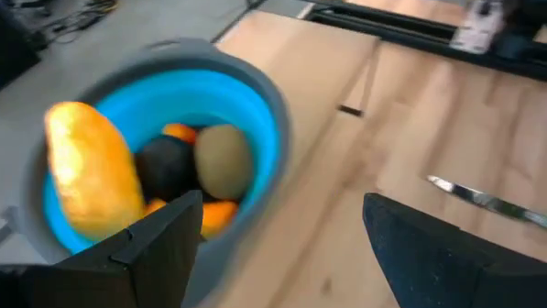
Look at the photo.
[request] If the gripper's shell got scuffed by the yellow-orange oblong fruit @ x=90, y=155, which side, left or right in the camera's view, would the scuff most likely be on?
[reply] left
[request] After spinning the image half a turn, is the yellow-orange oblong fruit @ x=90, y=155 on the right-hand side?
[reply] yes
